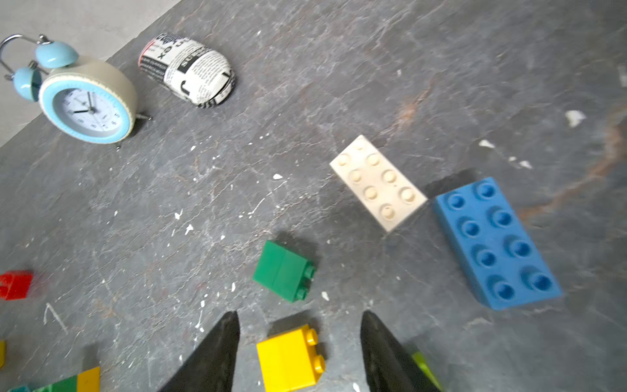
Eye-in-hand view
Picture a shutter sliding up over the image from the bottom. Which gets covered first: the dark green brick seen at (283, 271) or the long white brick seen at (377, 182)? the dark green brick
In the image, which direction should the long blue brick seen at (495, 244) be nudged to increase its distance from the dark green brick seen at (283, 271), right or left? right
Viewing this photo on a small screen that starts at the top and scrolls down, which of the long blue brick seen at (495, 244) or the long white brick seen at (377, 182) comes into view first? the long white brick
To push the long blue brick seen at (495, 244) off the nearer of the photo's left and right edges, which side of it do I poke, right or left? left
